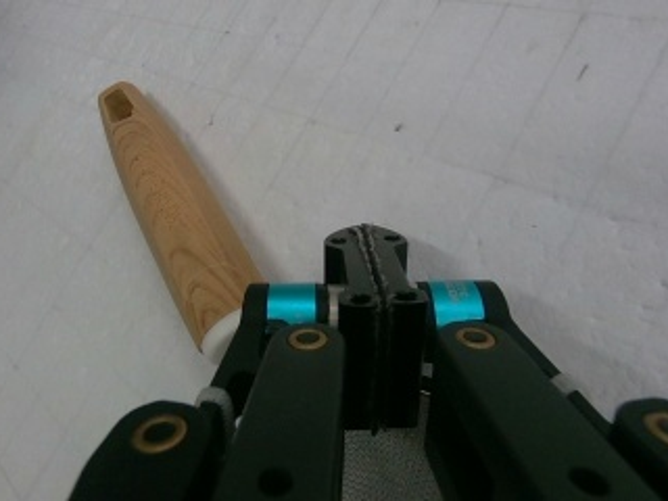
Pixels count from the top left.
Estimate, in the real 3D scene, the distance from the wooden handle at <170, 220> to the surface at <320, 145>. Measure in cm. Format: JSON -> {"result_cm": 4.9}
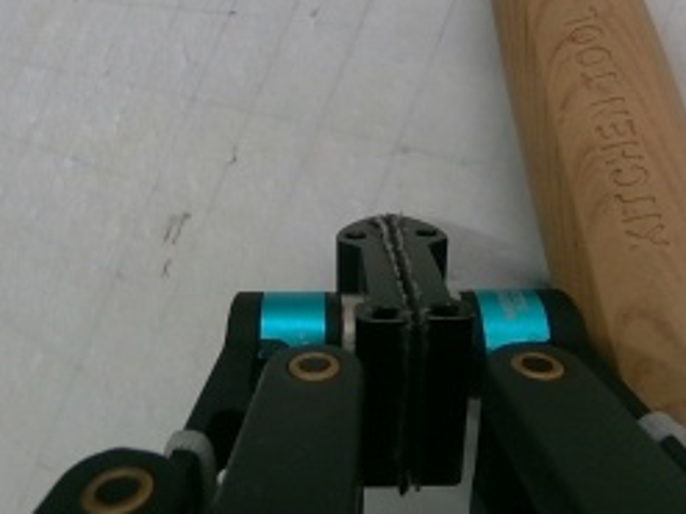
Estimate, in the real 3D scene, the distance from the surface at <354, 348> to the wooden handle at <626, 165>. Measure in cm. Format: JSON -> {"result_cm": 5.0}
